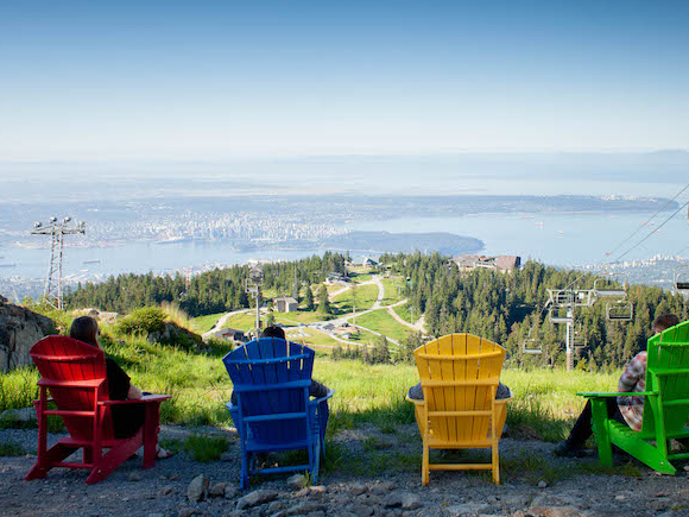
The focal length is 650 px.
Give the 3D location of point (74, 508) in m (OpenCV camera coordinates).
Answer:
(-1.77, 1.64, 4.46)

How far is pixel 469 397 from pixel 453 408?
16 cm

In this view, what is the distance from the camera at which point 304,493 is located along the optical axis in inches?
180

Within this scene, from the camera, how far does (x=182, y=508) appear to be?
4423 millimetres

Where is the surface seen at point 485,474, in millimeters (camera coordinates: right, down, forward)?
(1117, 1707, 5141)

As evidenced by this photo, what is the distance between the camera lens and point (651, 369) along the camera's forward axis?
4808 millimetres

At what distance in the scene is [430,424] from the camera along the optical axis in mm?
5230

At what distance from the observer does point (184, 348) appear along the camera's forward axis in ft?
51.1

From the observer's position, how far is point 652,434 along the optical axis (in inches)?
194

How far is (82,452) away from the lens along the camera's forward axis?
5.72 meters

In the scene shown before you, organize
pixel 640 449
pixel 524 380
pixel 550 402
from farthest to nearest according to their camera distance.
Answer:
pixel 524 380
pixel 550 402
pixel 640 449

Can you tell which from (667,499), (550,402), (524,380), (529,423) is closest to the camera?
(667,499)

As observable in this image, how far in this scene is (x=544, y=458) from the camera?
5595 mm

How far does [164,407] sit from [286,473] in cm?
297

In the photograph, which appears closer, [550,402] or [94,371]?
[94,371]

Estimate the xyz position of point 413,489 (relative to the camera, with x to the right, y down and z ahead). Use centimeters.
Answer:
(52, 169, 481)

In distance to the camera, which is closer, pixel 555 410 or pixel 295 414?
pixel 295 414

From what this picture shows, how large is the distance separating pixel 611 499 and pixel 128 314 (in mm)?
13450

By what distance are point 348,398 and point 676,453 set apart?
460 centimetres

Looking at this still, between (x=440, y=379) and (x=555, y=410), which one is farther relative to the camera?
(x=555, y=410)

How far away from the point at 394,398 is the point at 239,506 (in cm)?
432

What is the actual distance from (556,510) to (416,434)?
2786mm

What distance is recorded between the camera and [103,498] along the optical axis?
4688 millimetres
